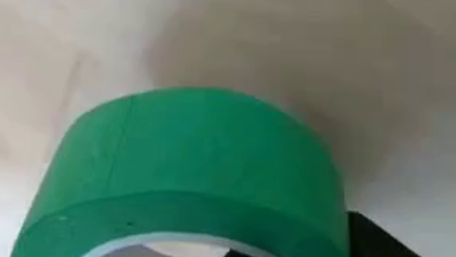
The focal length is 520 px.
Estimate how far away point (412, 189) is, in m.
0.109
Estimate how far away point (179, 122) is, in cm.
8.5
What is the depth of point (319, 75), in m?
0.096
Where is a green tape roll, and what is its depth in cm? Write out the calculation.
Position in the image: (185, 160)
Edges: (35, 200), (346, 245)
Span in pixels = sqrt((346 - 35)^2 + (245 - 200)^2) = 314 px
Real span ≈ 5.2 cm
Depth = focal length * real span / span in pixels = 520 * 5.2 / 314 = 8.6 cm
